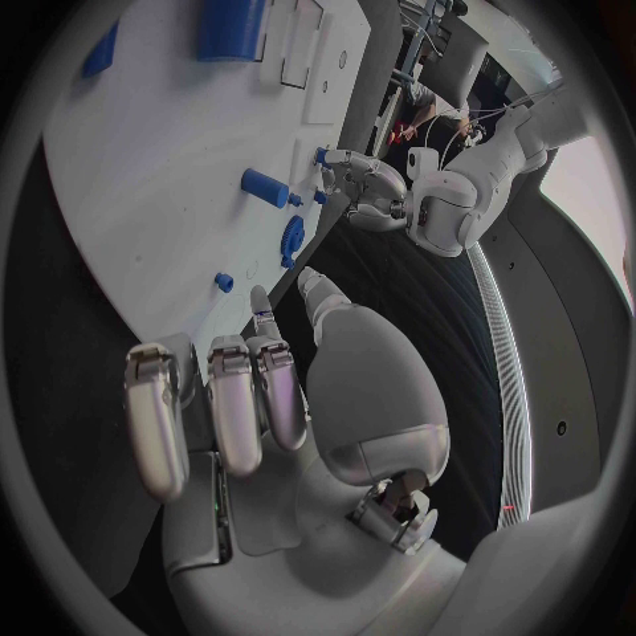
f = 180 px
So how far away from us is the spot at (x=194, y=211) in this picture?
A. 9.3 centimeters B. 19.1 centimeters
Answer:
A
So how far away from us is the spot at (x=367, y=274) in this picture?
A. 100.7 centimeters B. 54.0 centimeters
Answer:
A
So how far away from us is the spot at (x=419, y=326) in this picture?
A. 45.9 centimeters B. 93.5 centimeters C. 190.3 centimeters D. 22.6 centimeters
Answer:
B
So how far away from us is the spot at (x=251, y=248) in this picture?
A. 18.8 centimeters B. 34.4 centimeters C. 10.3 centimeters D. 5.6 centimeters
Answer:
A
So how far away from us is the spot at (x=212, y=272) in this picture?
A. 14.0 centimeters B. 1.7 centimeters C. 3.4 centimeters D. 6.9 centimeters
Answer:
A
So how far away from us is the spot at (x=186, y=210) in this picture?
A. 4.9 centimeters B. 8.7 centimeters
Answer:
B
